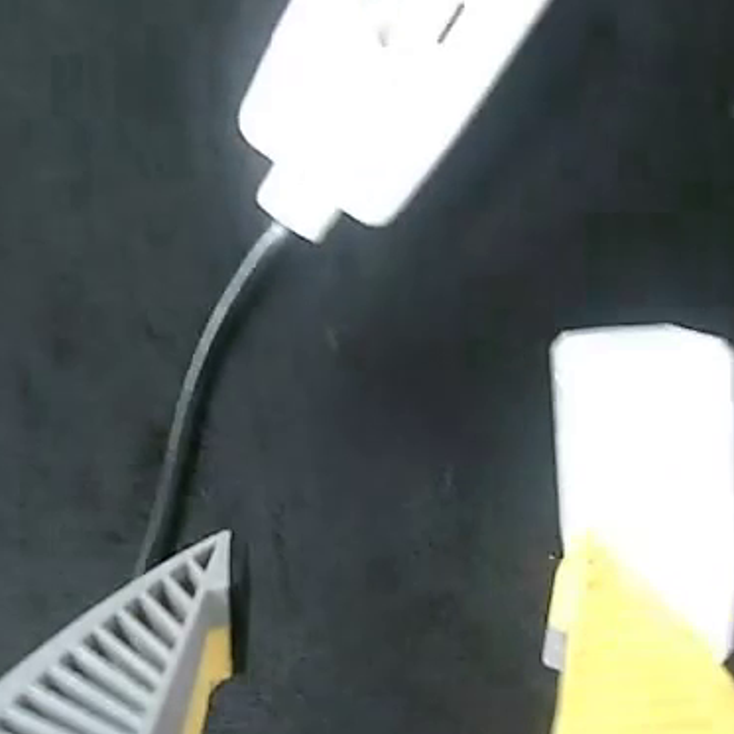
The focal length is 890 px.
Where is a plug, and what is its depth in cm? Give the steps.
Position in the image: (388, 50)
Edge pixels: (291, 2), (468, 120)
Span in pixels = √((468 − 291)² + (120 − 2)²) = 213 px
Physical span ≈ 3.1 cm
Depth = focal length × physical span / span in pixels = 890 × 3.1 / 213 = 13.0 cm
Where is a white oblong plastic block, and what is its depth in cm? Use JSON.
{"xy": [646, 398], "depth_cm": 13.5}
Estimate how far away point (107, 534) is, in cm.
17.6
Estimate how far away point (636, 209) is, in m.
0.150
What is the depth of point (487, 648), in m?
0.169
